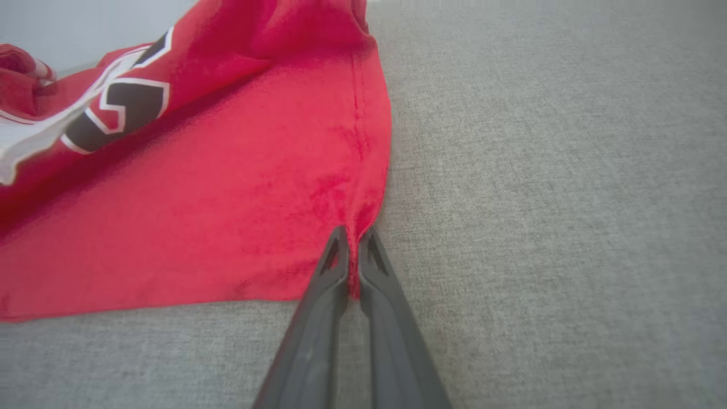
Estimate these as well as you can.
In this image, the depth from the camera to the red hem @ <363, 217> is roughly 103 millimeters.
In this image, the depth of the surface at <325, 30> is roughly 157 millimeters.
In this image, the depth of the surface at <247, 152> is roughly 131 millimeters.
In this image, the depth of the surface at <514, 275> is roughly 89 millimeters.
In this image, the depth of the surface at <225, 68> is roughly 152 millimeters.
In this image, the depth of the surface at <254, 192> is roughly 118 millimeters.
